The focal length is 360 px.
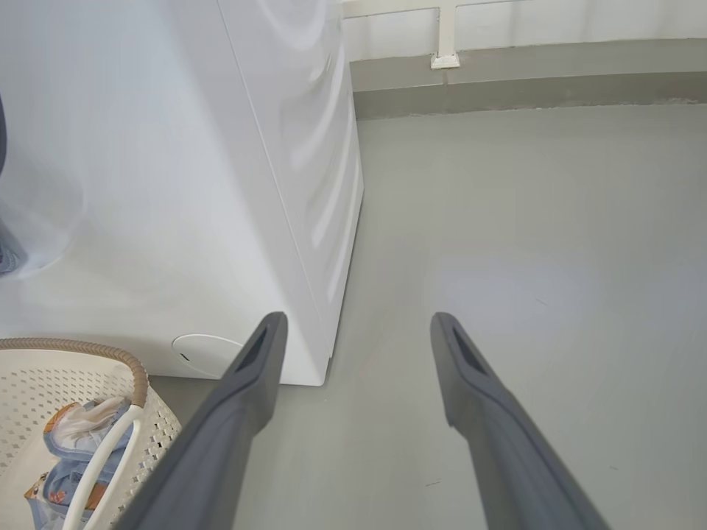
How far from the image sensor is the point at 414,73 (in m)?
0.915

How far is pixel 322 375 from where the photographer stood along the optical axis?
41.2 cm

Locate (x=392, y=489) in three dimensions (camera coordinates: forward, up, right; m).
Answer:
(0.360, -0.222, 0.039)

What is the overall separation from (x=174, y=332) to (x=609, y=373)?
475 millimetres

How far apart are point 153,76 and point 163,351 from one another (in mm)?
326

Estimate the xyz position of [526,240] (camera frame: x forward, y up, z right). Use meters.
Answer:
(0.572, 0.038, 0.269)

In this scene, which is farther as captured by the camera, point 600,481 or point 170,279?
point 600,481

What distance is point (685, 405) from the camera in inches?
14.76

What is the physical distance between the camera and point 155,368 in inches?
17.69

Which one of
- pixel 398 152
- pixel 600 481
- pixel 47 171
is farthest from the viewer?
pixel 398 152

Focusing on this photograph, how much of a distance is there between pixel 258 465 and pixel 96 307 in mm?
235

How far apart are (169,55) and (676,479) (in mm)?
515

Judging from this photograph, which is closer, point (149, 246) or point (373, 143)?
point (149, 246)

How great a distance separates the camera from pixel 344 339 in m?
0.487

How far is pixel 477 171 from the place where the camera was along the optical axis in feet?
2.359

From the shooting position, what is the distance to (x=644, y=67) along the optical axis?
2.643 ft

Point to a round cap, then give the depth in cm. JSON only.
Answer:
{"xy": [203, 352], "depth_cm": 39.3}

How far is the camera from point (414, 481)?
14.25 inches
